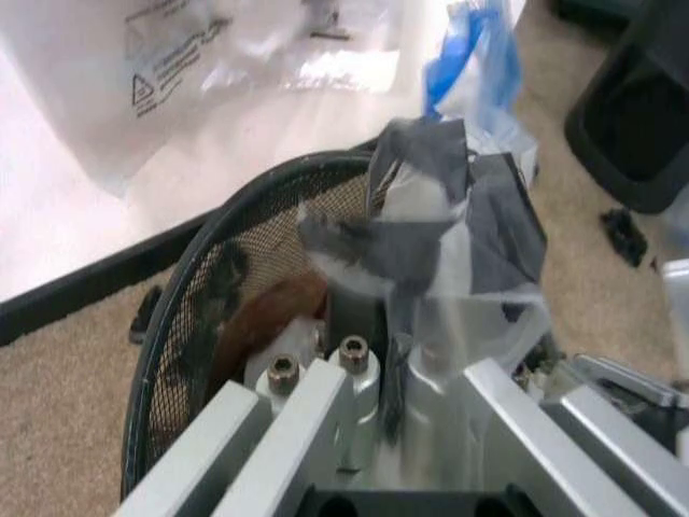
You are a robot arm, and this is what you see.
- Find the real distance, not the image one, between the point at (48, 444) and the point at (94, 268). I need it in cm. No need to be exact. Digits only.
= 15
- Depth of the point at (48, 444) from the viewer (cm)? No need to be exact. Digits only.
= 38
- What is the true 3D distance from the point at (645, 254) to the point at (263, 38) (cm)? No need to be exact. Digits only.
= 67
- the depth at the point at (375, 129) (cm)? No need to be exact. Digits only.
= 55
